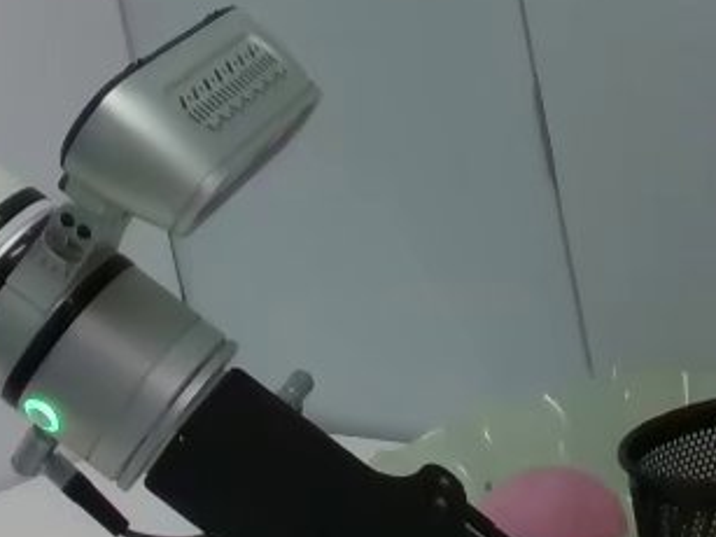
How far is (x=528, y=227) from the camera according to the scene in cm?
73.6

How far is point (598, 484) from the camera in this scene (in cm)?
56.1

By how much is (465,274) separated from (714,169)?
0.620 ft

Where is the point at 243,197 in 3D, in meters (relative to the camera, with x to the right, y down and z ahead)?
(-0.076, -0.048, 0.943)

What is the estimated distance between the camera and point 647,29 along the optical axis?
0.642 meters

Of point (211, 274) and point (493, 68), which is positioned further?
point (211, 274)

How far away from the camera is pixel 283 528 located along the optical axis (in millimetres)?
406

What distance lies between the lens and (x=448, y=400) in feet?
2.704

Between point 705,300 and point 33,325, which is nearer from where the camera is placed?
point 33,325

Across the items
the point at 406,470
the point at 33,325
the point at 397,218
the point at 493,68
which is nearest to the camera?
the point at 33,325

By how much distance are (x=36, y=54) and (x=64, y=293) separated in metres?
0.591

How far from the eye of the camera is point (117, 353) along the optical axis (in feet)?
1.351

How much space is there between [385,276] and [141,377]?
440 mm

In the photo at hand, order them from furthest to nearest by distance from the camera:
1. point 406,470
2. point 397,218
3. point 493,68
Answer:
point 397,218, point 493,68, point 406,470

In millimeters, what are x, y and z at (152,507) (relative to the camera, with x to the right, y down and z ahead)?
(-120, 140, 845)

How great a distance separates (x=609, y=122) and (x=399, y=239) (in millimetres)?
185

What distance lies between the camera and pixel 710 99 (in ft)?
2.052

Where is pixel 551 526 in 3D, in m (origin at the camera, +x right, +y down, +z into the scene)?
(0.072, 0.096, 0.530)

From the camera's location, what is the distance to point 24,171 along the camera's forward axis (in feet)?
3.167

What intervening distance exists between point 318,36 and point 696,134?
277mm

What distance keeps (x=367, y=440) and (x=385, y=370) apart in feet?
0.170

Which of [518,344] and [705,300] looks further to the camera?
[518,344]

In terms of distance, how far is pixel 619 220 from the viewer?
2.248ft
